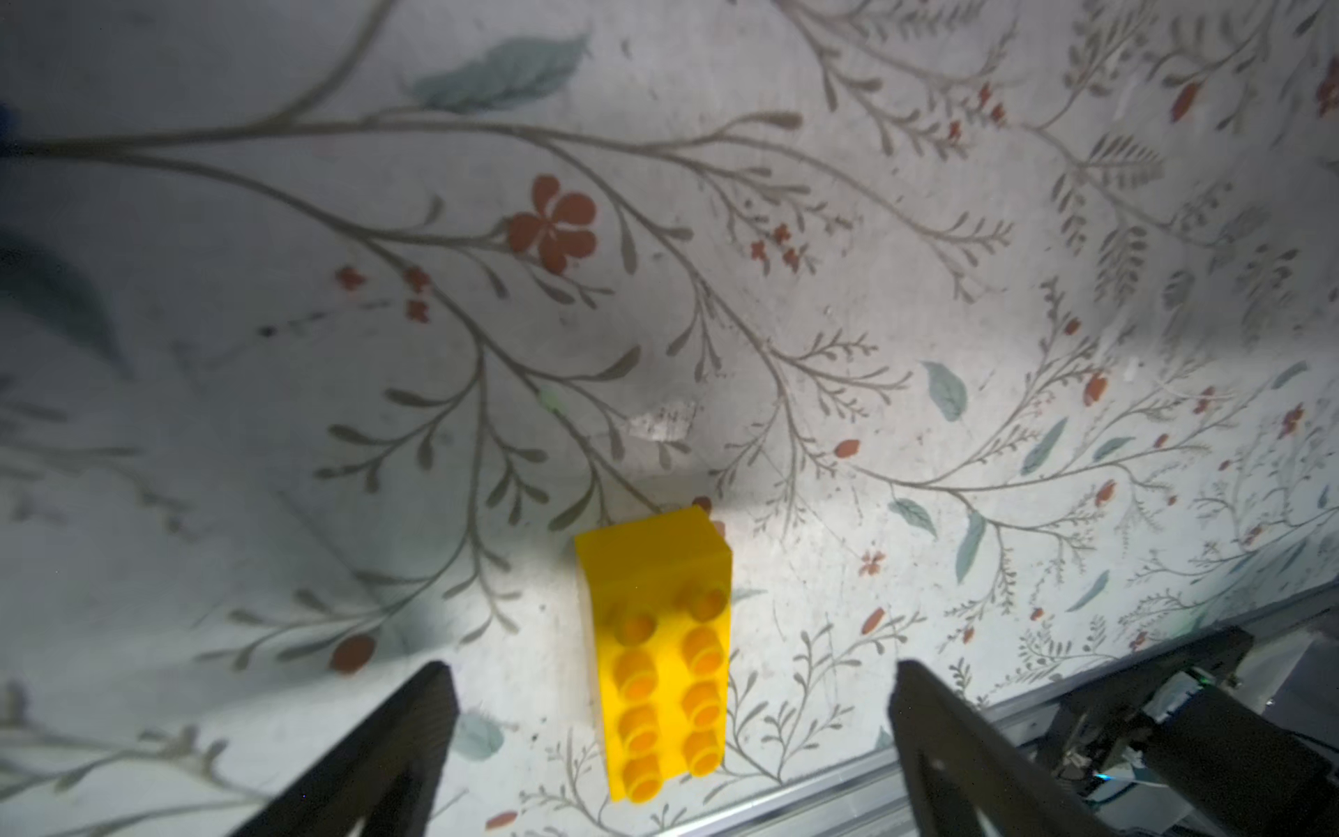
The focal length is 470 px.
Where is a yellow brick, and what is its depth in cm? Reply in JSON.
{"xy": [660, 653], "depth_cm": 10.1}
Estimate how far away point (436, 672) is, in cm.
9.0
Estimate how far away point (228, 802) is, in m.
0.099
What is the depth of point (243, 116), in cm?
6.4
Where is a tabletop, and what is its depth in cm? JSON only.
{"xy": [869, 253], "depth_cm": 11.0}
